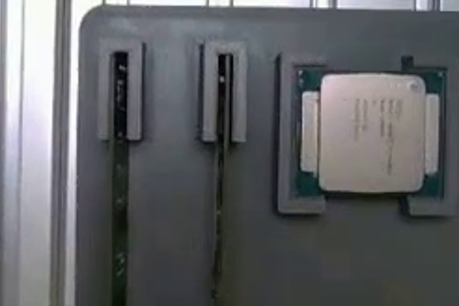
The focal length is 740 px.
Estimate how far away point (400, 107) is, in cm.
25.9
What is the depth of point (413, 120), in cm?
25.9
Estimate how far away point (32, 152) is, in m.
0.280
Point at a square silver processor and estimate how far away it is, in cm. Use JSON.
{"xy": [372, 131], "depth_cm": 25.9}
